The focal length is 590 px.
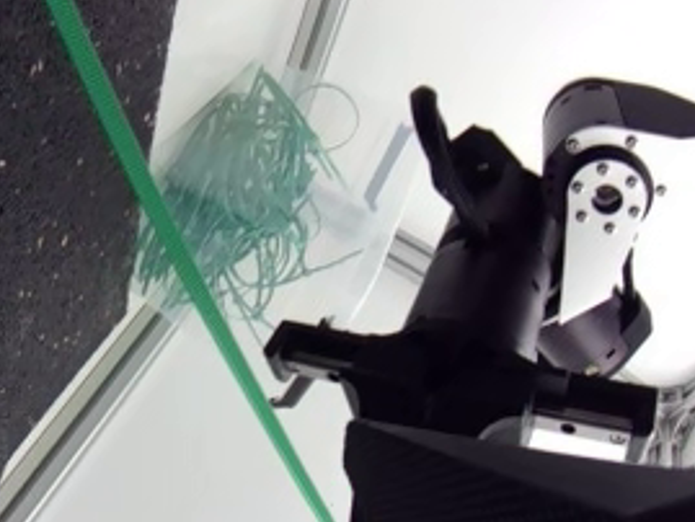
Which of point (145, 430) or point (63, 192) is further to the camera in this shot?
point (145, 430)

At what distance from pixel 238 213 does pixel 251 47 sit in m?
0.20

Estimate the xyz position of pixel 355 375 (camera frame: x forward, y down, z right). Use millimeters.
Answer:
(210, 41, 4)

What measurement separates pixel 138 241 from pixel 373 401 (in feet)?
0.93

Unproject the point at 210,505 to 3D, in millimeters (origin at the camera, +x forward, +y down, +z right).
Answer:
(536, 243, -126)

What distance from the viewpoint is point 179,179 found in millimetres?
398

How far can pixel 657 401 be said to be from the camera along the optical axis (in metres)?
0.18

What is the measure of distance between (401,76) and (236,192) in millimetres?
370

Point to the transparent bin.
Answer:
(246, 171)

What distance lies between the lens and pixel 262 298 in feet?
1.55

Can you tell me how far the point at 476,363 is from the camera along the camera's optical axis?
0.20 meters

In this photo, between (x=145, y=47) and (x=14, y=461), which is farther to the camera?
(x=14, y=461)

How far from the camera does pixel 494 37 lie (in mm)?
624

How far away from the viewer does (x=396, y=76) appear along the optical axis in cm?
69.2

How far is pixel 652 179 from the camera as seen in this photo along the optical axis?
0.22 meters

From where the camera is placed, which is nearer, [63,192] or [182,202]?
[63,192]

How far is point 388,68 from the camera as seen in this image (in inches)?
27.06

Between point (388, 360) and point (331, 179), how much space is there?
0.25 meters

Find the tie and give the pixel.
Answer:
[153, 233]
